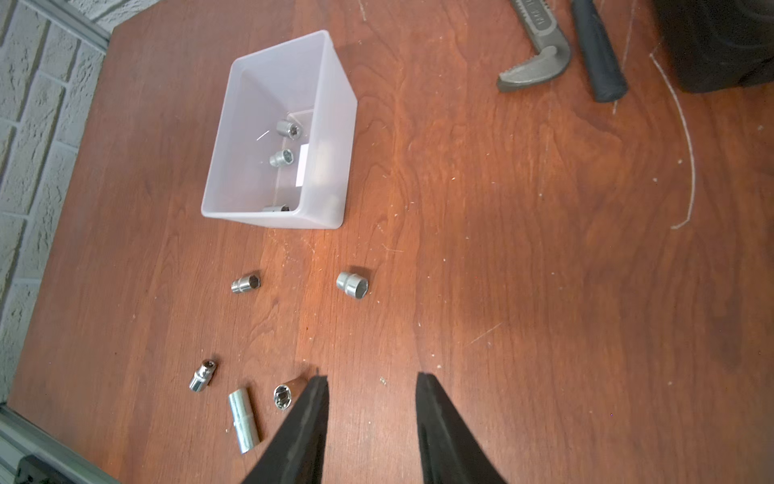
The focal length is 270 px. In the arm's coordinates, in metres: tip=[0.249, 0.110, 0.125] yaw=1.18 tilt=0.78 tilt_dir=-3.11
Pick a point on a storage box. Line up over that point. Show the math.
Storage box: at (288, 81)
Spot straight below the gripper: (436, 347)
Error right in the picture: about -0.133 m
Error up in the picture: about 0.233 m
Picture right, in the arm's axes = (cos(yaw), sin(yaw)) = (cos(1.18), sin(1.18)) = (0.381, 0.925)
Picture up, in the arm's axes = (-sin(yaw), cos(yaw)) = (-0.925, 0.381)
Move = error right * picture right + error up * picture up = -0.133 * (0.381, 0.925) + 0.233 * (-0.925, 0.381) = (-0.266, -0.034) m
Target = tip + move = (0.249, 0.110) + (-0.266, -0.034) = (-0.017, 0.076) m
Distance to move = sqrt((-0.266)^2 + (-0.034)^2) = 0.268 m
Lined up to begin with (within 0.02 m)? 0.268 >= 0.02, so no
